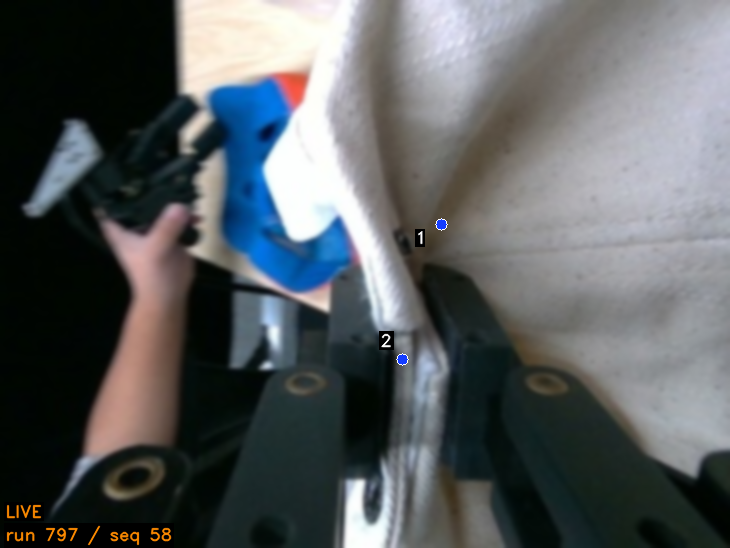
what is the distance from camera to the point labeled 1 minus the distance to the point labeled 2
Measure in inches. 1.8 in.
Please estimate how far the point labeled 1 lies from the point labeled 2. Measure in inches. 2.1 in.
